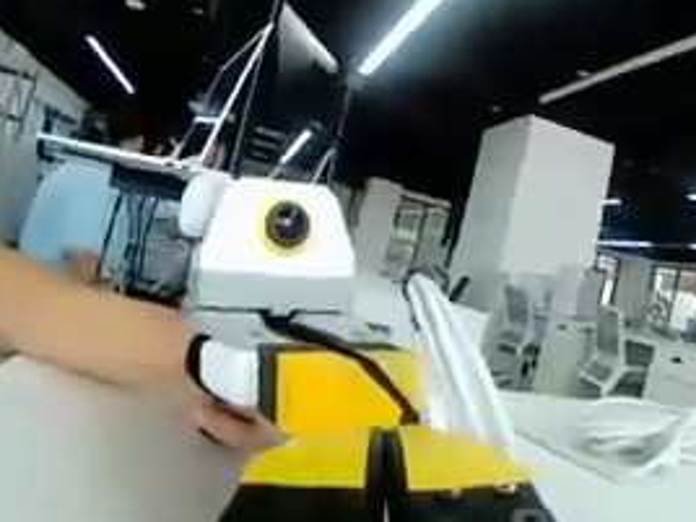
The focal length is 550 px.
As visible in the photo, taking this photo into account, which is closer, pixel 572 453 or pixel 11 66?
pixel 572 453

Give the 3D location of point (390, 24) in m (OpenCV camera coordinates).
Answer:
(0.330, -1.890, 4.095)

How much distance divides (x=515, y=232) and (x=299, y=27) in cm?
358.1

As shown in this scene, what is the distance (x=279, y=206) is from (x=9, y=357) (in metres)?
0.245

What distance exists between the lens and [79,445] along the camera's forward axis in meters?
0.248

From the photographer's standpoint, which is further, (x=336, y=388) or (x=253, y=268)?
(x=253, y=268)

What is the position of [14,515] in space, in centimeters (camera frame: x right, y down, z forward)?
(-13.0, 10.3, 16.8)

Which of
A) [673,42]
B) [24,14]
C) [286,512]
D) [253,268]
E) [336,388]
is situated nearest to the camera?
[286,512]

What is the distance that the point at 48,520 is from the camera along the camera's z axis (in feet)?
0.573

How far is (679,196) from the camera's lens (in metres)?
5.037

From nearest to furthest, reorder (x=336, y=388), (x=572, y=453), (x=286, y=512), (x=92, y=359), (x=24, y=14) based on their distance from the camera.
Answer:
1. (x=286, y=512)
2. (x=336, y=388)
3. (x=92, y=359)
4. (x=572, y=453)
5. (x=24, y=14)

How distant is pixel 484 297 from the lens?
482.6 centimetres

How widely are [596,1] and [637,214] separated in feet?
10.163

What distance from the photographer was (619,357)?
3041 millimetres

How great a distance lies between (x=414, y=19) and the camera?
3633mm

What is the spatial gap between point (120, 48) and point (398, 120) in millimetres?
3506

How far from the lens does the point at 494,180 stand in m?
5.160

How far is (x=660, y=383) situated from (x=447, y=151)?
384.6cm

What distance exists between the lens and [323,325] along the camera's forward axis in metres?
0.257

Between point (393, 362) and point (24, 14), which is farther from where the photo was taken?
point (24, 14)

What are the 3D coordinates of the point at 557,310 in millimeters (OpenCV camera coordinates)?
(1624, 416, 4071)

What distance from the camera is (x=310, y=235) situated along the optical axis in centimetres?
26.8

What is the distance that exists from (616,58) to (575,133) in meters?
1.317
